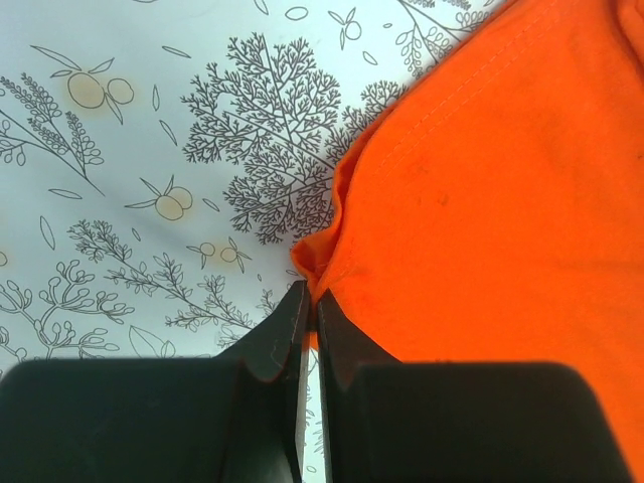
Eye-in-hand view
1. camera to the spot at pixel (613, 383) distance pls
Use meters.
0.237 meters
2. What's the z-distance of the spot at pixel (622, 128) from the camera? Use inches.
6.4 inches
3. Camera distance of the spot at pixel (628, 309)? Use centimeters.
21.2 centimeters
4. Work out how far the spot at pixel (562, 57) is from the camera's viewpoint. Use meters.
0.147 meters
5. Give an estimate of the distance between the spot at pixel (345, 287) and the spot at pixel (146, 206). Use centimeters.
8.8 centimeters
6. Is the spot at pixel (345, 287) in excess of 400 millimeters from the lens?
No
